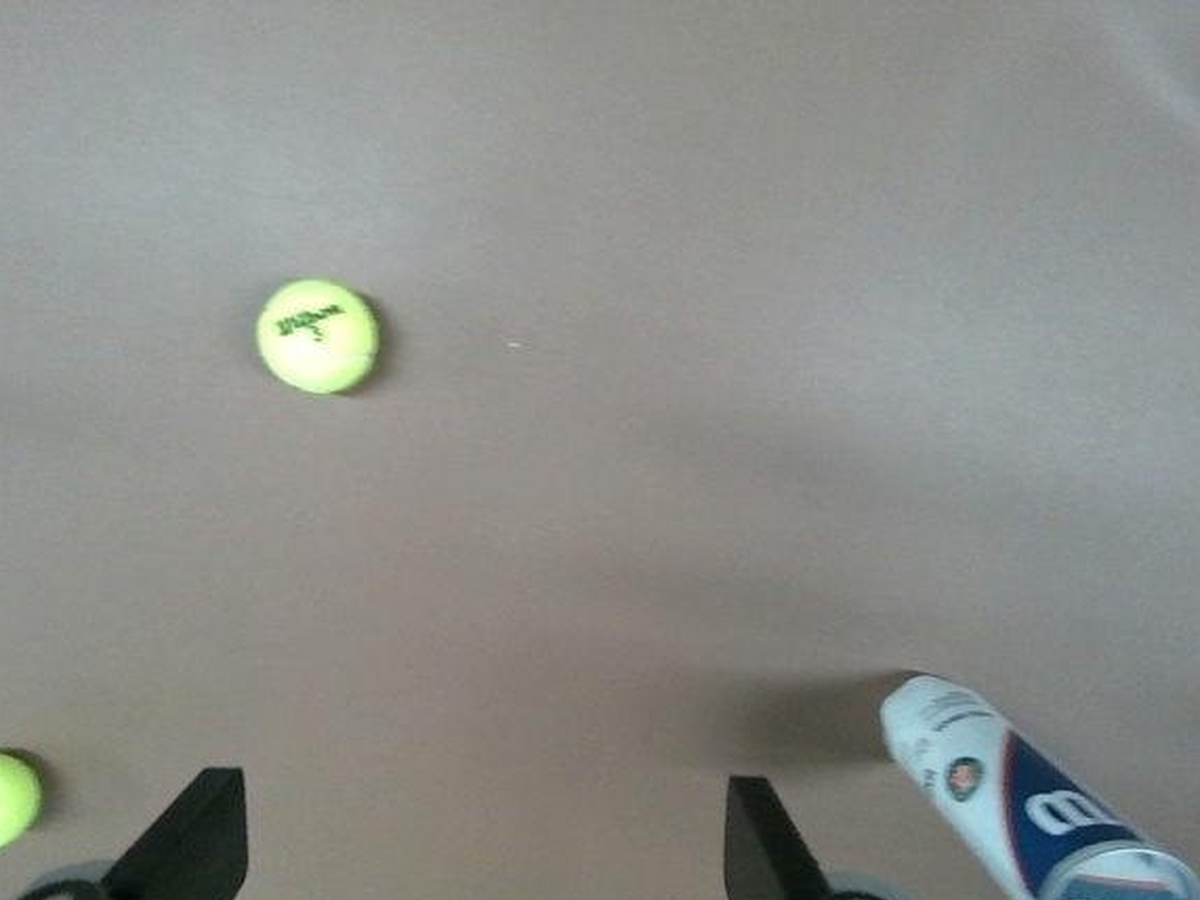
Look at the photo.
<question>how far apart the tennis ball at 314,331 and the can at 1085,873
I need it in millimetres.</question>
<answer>Around 502 mm.</answer>
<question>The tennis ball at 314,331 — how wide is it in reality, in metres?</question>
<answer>Something like 0.071 m.</answer>
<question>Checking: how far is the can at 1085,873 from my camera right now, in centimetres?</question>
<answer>The camera is 40.4 cm from the can at 1085,873.</answer>
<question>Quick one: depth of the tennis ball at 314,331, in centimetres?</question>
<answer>I'd estimate 47.8 cm.</answer>
